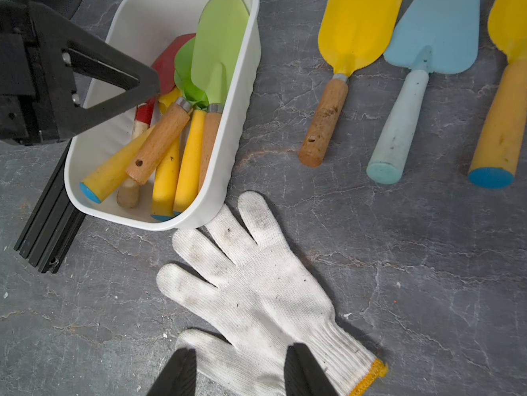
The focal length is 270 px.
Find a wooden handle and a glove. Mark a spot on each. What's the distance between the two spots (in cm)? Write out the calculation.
Wooden handle: pixel (313, 150), depth ≈ 23.1 cm
Glove: pixel (260, 299), depth ≈ 24.5 cm
Offset across the image ≈ 13.2 cm
Depth offset = 24.5 - 23.1 = 1.4 cm
Total distance = √(offset across the image² + depth offset²) = √(13.2² + 1.4²) = 13.3 cm
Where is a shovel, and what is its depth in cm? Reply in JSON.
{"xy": [435, 37], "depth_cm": 24.4}
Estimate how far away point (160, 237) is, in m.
0.296
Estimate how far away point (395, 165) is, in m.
0.203
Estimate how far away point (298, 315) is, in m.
0.228
